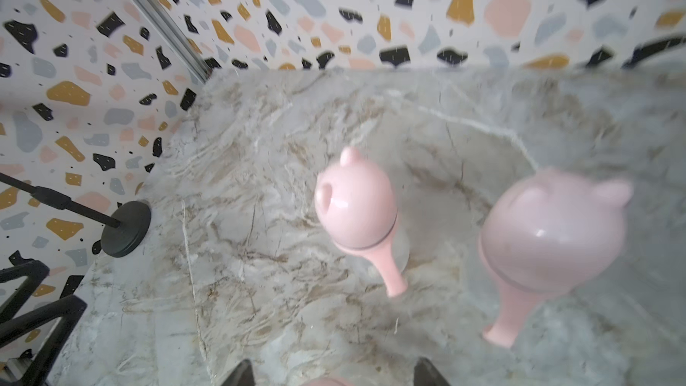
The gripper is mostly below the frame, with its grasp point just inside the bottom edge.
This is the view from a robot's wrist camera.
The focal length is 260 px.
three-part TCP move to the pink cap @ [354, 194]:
Right by 1 cm / up by 2 cm / forward by 11 cm
